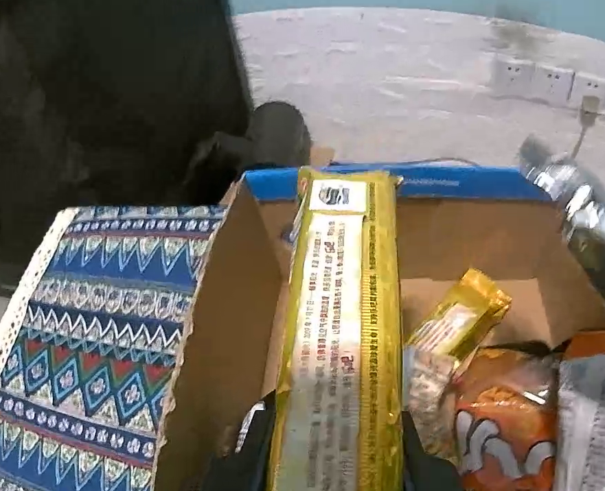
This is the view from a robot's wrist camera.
What's the distance from my viewpoint to the orange bag at column 510, row 441?
17.4 cm

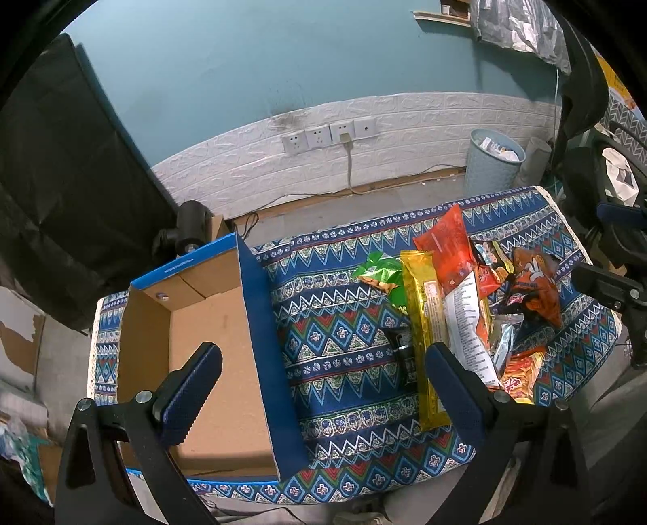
What's the distance from my viewpoint to the surface at column 436, row 189?
95.6 cm

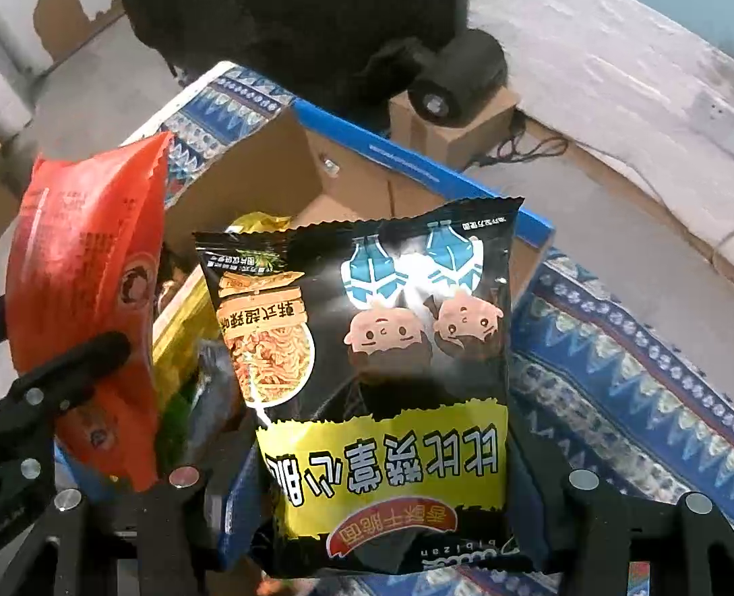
What's the distance from my viewpoint to the blue patterned cloth at column 637, row 398?
26.7 cm

